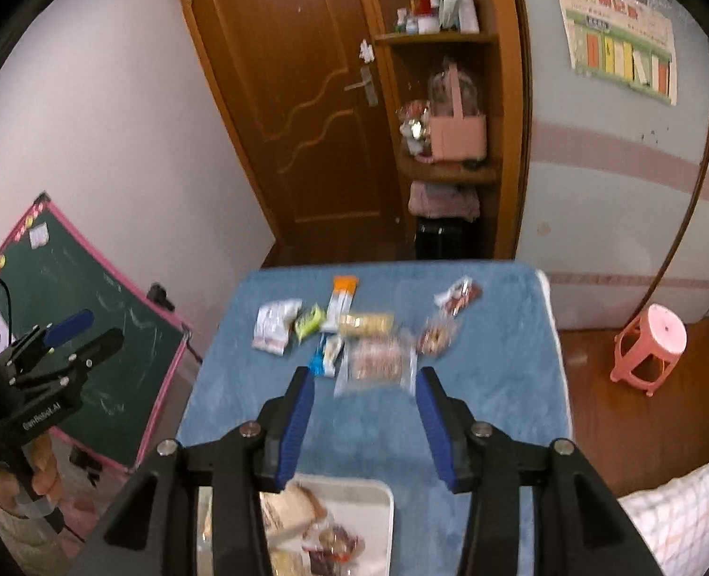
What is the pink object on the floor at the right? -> It is a small plastic stool.
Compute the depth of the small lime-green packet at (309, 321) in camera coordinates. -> 52.7cm
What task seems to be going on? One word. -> Sorting
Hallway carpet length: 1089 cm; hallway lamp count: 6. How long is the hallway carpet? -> 1089 cm
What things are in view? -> Packaged snacks on a blue-covered table, a white bin, a chalkboard, a pink stool, a wooden door, shelves and gripper jaws are in view.
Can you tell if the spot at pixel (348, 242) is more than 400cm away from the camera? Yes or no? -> no
